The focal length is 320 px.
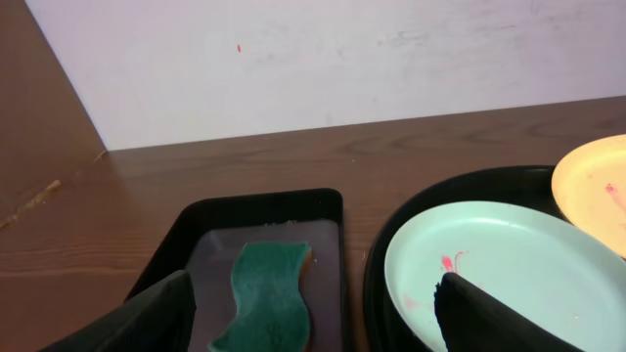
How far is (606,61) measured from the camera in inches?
20.69

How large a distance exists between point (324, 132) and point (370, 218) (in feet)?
0.869

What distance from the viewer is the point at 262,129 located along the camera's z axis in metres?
0.629

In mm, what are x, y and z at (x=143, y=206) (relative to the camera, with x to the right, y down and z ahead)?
(-258, 45, 474)

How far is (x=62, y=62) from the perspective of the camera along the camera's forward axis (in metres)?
0.583

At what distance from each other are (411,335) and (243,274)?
0.490ft

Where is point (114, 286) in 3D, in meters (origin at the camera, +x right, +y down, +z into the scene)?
(-0.217, 0.119, 0.341)

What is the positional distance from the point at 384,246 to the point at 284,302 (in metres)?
0.114

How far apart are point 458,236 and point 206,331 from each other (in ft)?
0.830

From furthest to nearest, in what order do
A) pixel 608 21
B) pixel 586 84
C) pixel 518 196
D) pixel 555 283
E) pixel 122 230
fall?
pixel 586 84 → pixel 608 21 → pixel 122 230 → pixel 518 196 → pixel 555 283

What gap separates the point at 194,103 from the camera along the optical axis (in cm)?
60.8

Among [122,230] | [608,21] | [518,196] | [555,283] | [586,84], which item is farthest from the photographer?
[586,84]

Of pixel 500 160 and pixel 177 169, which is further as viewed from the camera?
pixel 177 169

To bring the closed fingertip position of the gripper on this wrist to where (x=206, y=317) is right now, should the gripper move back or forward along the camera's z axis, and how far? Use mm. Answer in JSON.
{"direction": "forward", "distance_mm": 192}

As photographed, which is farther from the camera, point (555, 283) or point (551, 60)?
point (551, 60)

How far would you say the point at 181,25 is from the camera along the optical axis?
1.744ft

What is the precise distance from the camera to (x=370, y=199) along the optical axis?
40.2 cm

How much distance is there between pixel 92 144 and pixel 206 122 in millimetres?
252

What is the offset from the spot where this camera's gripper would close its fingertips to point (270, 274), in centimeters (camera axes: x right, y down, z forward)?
(-3.8, 5.3, 18.6)

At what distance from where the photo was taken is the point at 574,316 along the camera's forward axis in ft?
0.762

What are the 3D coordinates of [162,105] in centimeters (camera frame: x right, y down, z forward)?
(-29.6, -13.9, 61.5)

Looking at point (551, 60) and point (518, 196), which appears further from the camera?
point (551, 60)

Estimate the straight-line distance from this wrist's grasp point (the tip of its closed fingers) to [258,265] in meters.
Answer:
0.208

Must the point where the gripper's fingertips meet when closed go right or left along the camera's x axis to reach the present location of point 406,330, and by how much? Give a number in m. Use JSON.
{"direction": "right", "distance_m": 0.068}

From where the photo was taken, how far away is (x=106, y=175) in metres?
0.593

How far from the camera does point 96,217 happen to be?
46.8 cm

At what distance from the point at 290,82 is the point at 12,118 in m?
0.460
